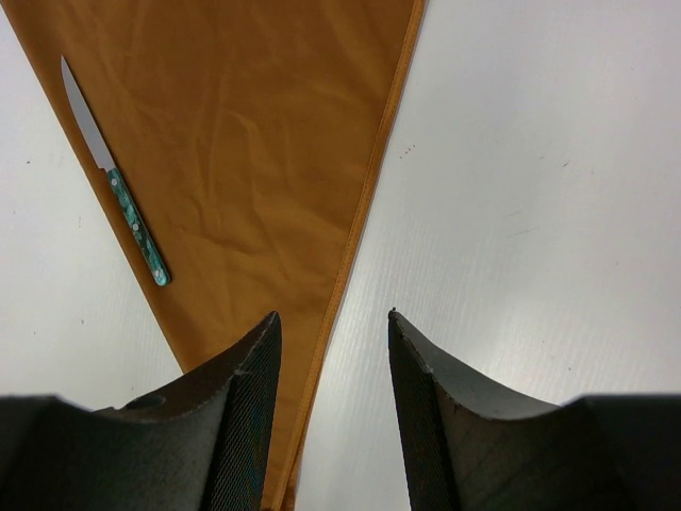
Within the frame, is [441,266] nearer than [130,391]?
Yes

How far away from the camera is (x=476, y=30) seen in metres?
0.280

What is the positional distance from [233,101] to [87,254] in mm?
202

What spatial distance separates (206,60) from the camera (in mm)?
335

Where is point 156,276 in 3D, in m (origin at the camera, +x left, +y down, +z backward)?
(0.157, 0.017, -0.358)

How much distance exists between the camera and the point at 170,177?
0.351 m

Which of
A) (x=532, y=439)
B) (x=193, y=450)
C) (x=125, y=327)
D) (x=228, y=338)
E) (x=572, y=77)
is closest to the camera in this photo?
(x=532, y=439)

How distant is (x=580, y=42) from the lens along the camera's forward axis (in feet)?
0.864

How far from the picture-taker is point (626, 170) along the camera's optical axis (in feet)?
0.859

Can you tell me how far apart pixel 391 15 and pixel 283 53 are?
0.084 meters

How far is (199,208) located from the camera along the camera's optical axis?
346 millimetres

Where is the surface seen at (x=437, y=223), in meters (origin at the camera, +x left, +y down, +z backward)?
(-0.071, -0.024, -0.297)

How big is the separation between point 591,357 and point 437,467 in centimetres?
25.1

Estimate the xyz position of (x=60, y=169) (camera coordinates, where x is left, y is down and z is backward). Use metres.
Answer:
(0.263, -0.082, -0.388)

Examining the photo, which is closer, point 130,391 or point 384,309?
point 384,309

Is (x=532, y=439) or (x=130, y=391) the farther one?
(x=130, y=391)

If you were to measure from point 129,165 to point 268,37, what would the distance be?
163mm

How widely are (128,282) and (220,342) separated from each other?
0.107 m

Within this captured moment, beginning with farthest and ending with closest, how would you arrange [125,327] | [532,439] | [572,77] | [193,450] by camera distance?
[125,327] > [572,77] > [193,450] > [532,439]

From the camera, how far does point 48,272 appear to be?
1.317ft

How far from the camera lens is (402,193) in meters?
0.302

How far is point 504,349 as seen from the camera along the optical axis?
29.1 cm
